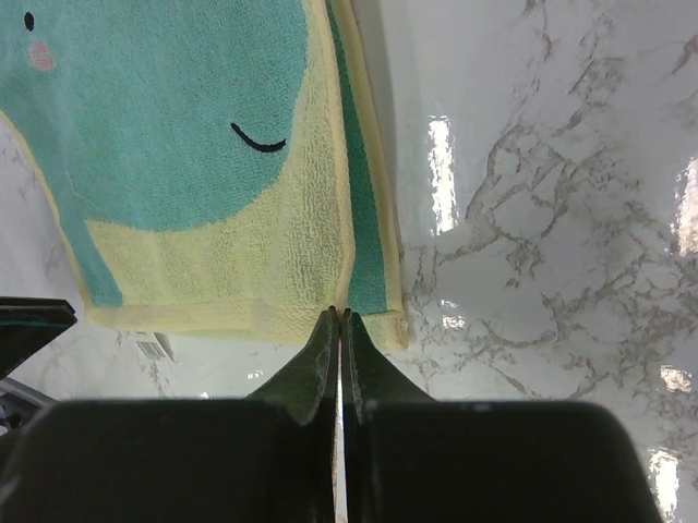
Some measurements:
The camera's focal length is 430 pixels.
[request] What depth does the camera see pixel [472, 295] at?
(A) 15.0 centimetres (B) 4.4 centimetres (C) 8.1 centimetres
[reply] A
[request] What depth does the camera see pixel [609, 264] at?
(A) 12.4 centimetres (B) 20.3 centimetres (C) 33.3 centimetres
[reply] A
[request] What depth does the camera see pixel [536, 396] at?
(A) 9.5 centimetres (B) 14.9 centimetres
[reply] B
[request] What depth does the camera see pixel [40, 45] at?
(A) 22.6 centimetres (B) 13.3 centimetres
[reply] A
